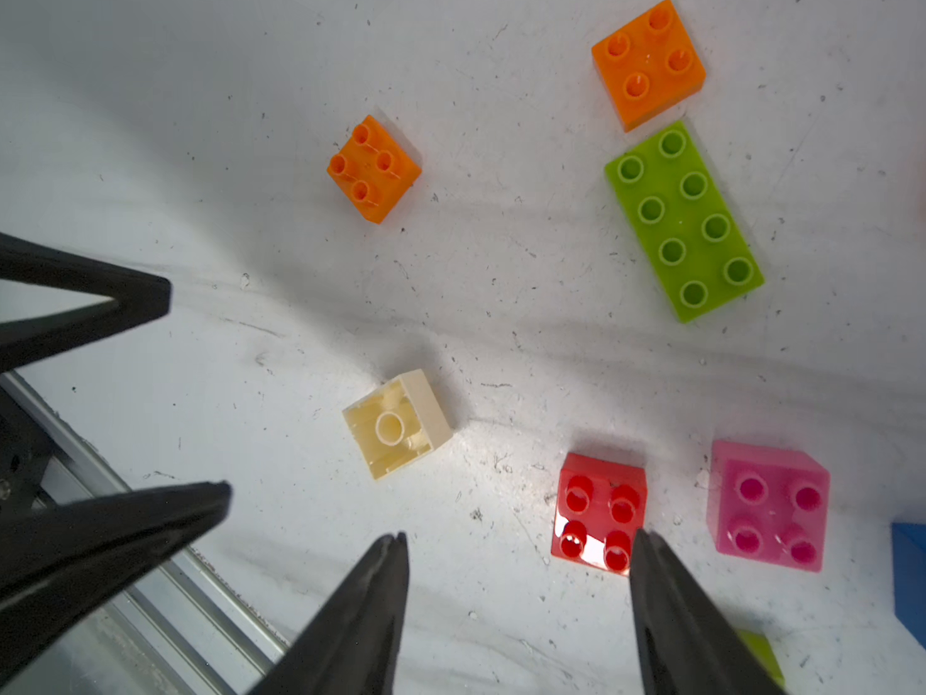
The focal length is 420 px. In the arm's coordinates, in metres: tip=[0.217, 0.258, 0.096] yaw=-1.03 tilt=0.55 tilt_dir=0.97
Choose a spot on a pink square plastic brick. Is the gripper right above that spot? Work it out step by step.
Pink square plastic brick: at (770, 505)
Spot straight below the gripper: (564, 468)
Offset right in the image ≈ 0.069 m
Offset up in the image ≈ -0.005 m
Image right, in the arm's axes = (cos(yaw), sin(yaw)) = (cos(-1.03), sin(-1.03)) = (0.515, -0.857)
Image up, in the arm's axes = (-sin(yaw), cos(yaw)) = (0.857, 0.515)
Move = offset right * image right + offset up * image up = 0.069 * (0.515, -0.857) + (-0.005) * (0.857, 0.515) = (0.031, -0.062) m
Target = tip + move = (0.217, 0.258) + (0.031, -0.062) = (0.248, 0.196) m
Distance to move = sqrt(0.031^2 + (-0.062)^2) = 0.069 m
Lined up (within 0.02 m)? 0.069 >= 0.02, so no
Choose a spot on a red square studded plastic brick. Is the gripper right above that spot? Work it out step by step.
Red square studded plastic brick: at (597, 507)
Spot straight below the gripper: (564, 468)
Offset right in the image ≈ 0.013 m
Offset up in the image ≈ -0.012 m
Image right, in the arm's axes = (cos(yaw), sin(yaw)) = (cos(-1.03), sin(-1.03)) = (0.515, -0.857)
Image up, in the arm's axes = (-sin(yaw), cos(yaw)) = (0.857, 0.515)
Move = offset right * image right + offset up * image up = 0.013 * (0.515, -0.857) + (-0.012) * (0.857, 0.515) = (-0.004, -0.017) m
Target = tip + move = (0.217, 0.258) + (-0.004, -0.017) = (0.213, 0.241) m
Distance to move = sqrt((-0.004)^2 + (-0.017)^2) = 0.017 m
Lined up (within 0.02 m)? 0.017 < 0.02, so yes
